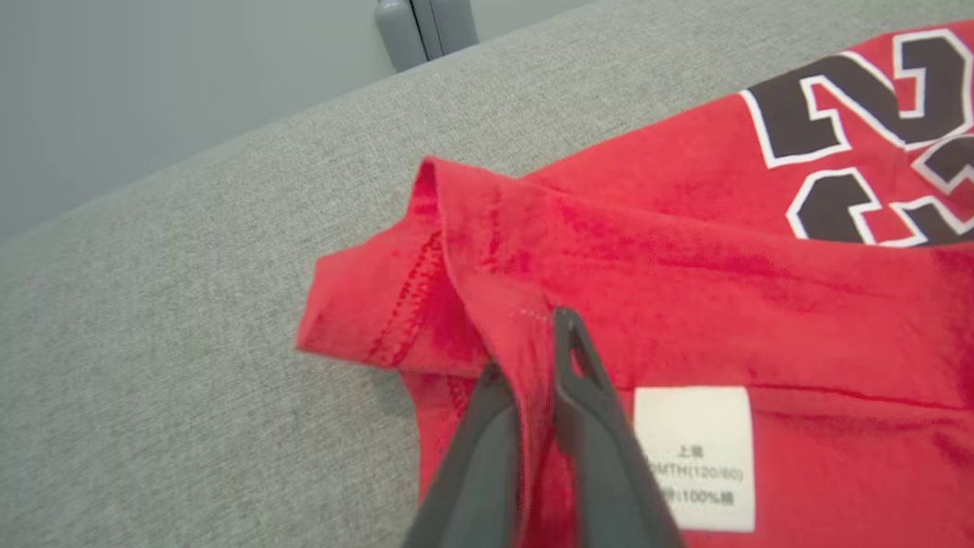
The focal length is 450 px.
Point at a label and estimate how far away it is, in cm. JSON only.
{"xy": [694, 457], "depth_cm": 9.8}
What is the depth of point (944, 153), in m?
0.14
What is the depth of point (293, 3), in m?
0.43
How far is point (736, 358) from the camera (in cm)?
10.9
